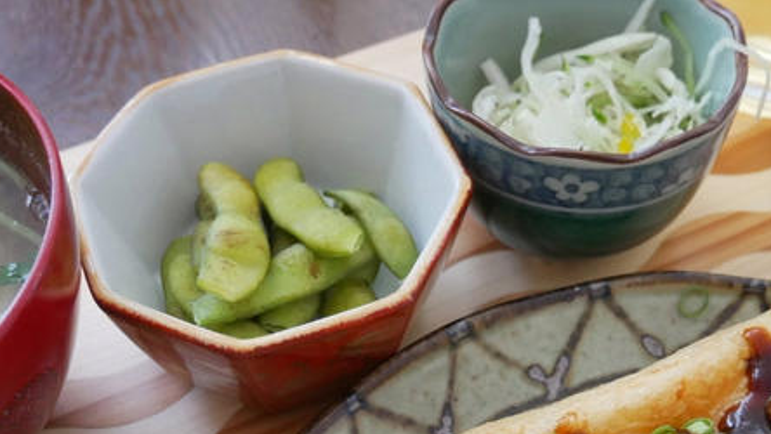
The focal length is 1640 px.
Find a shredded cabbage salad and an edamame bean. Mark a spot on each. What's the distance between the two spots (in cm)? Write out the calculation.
Shredded cabbage salad: pixel (603, 89), depth ≈ 45.0 cm
Edamame bean: pixel (275, 287), depth ≈ 40.4 cm
Gap in the image plane ≈ 10.2 cm
Depth gap = 45.0 − 40.4 = 4.6 cm
Straight-line distance = √(gap in the image plane² + depth gap²) = √(10.2² + 4.6²) = 11.2 cm
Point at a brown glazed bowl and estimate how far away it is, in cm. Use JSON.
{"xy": [245, 138], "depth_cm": 43.9}
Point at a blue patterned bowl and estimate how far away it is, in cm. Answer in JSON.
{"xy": [553, 174], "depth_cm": 41.0}
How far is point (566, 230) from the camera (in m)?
0.43
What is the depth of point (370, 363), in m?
0.41
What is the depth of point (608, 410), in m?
0.39
